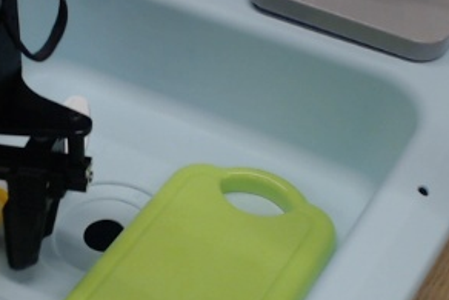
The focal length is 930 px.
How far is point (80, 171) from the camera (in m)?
0.343
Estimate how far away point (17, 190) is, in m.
0.343
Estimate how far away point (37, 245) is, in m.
0.361
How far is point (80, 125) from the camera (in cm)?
33.5
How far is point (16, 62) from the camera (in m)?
0.360
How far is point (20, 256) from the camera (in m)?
0.366
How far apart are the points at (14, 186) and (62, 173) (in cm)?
1.8
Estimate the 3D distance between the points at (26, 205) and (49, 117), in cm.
3.4
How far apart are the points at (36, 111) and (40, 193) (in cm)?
3.0
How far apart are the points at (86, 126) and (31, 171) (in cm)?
2.6
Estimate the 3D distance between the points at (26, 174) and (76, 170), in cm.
1.9
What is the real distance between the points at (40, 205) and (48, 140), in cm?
2.4
